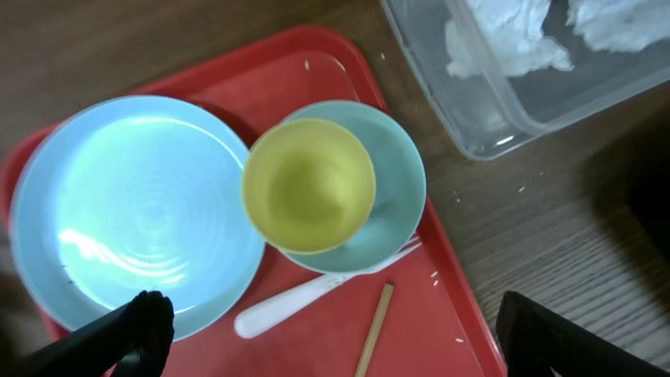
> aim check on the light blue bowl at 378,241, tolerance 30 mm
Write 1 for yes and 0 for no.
0
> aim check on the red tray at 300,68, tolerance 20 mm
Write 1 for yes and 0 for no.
0
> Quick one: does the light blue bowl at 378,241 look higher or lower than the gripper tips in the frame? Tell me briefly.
In the frame, the light blue bowl at 378,241 appears higher than the gripper tips.
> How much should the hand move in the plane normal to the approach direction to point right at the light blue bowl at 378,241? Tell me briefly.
It's 1 in to the right and 3 in down.
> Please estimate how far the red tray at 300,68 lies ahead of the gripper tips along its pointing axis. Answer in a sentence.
Along the tool axis, the red tray at 300,68 sits beyond the tool tip by 9 in.
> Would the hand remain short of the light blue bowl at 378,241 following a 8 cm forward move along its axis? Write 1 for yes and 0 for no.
1
